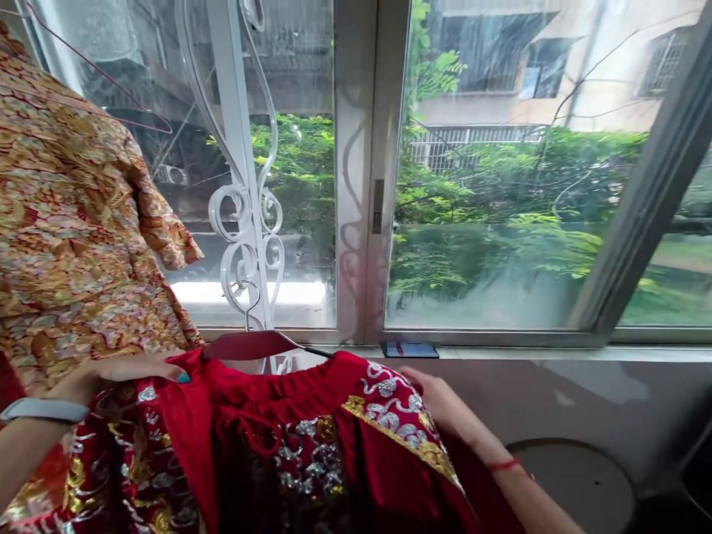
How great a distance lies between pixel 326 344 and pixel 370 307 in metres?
0.246

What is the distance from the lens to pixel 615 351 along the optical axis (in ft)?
2.940

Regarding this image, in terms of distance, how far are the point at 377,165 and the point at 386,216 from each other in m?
0.169

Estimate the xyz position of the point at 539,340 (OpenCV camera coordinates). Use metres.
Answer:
(0.630, 0.339, 0.881)

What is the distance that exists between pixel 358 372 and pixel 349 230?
0.478 meters

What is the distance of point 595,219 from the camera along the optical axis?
2697 millimetres

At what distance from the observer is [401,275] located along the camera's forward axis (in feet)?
8.704

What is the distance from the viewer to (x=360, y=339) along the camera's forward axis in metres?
0.805

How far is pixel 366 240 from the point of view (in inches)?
26.57

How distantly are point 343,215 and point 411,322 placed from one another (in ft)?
1.686

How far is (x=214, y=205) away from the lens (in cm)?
24.1

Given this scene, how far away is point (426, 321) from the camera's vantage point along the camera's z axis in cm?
82.4

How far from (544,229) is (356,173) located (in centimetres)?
195.3

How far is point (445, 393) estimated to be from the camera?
338 mm

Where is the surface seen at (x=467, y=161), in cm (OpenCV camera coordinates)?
(247.5, -314.0, 551.2)

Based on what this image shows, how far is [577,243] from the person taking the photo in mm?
1999

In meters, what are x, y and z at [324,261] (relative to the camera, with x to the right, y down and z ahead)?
(-0.100, -0.022, 0.723)
